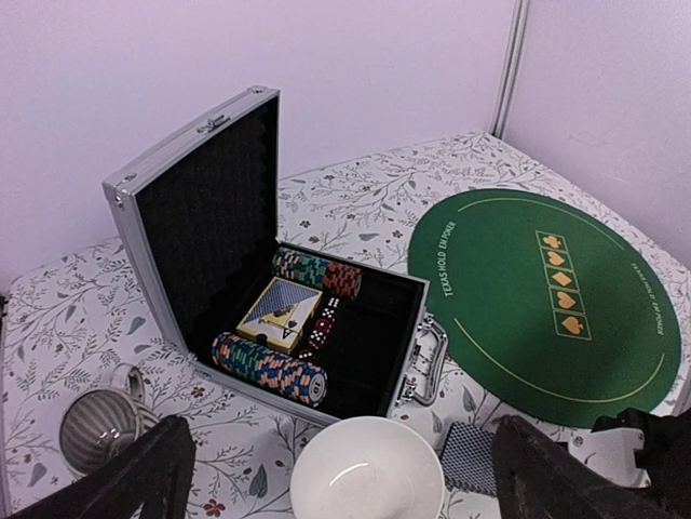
In the camera's view, which direction should the gripper travel to reach the grey ribbed mug, right or left? Left.
Pulling the grey ribbed mug to centre it in the picture: is the trailing edge its right or left side? Left.
